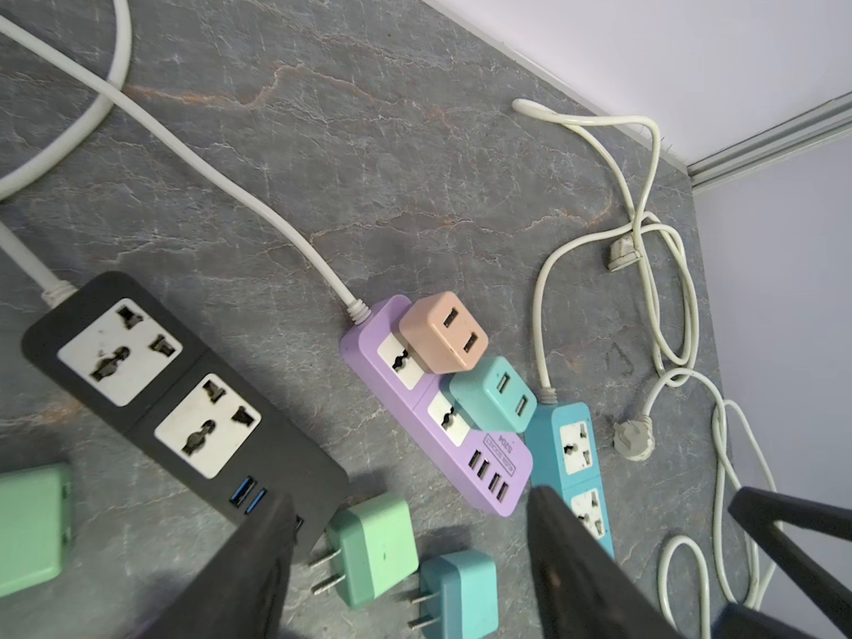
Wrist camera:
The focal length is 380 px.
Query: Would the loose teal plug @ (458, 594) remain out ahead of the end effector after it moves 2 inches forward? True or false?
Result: True.
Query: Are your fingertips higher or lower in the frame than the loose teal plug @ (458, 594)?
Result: In the frame, the fingertips appear higher than the loose teal plug @ (458, 594).
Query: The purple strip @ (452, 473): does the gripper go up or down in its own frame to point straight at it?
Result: In gripper coordinates, pointing straight at the purple strip @ (452, 473) requires the gripper to move down.
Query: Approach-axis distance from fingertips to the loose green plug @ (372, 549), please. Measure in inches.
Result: The loose green plug @ (372, 549) is 2.7 inches ahead.
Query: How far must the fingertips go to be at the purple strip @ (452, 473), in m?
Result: Around 0.181 metres, I'd say.
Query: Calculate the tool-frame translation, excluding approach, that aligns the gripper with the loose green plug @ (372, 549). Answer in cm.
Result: To center the loose green plug @ (372, 549) on the tool axis, the gripper moves 1.6 centimetres left and 12.7 centimetres down.
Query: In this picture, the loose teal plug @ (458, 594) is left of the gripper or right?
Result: Should be right.
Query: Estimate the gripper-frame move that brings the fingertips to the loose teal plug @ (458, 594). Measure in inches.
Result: The fingertips will meet the loose teal plug @ (458, 594) after a gripper-frame move of 1.4 inches right, 6.7 inches down and 2.8 inches forward.
